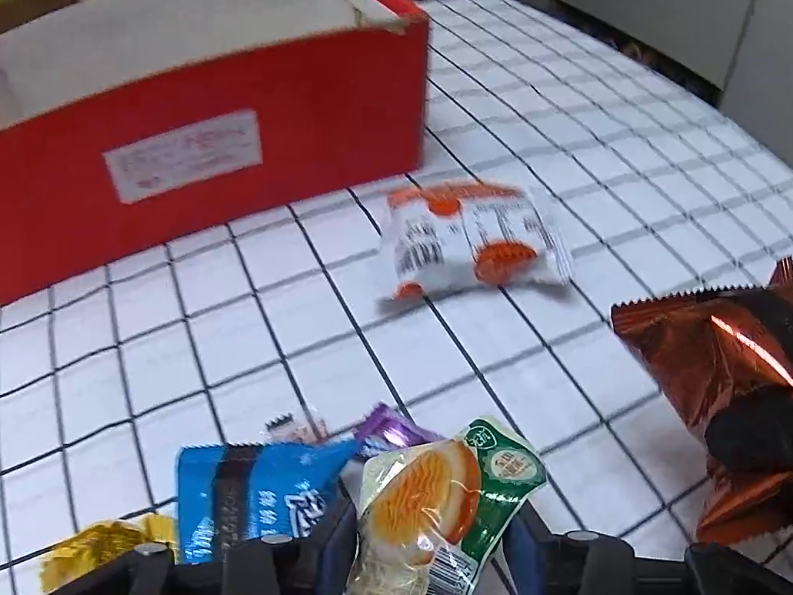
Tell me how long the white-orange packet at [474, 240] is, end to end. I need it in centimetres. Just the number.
8.9
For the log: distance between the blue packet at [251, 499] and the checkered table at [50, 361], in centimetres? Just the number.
15.9
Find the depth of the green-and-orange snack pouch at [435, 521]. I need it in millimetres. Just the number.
142
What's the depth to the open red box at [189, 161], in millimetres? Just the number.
268
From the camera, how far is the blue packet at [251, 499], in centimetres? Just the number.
18.6
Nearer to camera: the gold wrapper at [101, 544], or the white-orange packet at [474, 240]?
gold wrapper
